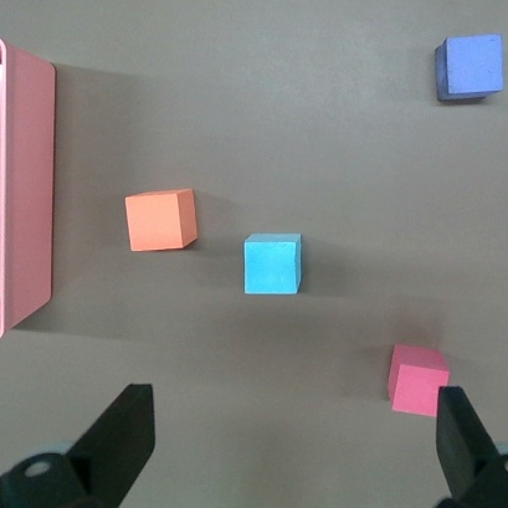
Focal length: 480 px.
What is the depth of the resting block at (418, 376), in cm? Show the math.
Real size: about 7.8 cm
Opposite edges: (414, 412), (423, 348)
Size in pixels = sqrt((423 - 414)^2 + (412 - 348)^2) = 65 px
Depth = focal length * real size / size in pixels = 480 * 7.8 / 65 = 57.6 cm
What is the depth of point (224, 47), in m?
0.570
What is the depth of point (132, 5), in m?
0.565
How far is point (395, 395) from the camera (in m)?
0.560
